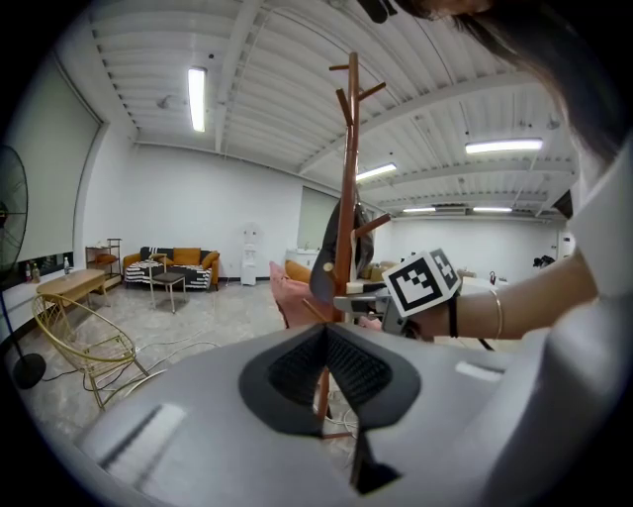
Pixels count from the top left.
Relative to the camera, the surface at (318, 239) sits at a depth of 13.5 feet.
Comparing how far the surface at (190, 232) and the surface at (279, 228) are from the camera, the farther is the surface at (279, 228).
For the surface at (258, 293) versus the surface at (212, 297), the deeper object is the surface at (258, 293).
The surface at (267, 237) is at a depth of 10.6 feet.
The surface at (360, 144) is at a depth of 7.4 feet.
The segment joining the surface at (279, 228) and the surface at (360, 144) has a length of 7.9 feet.
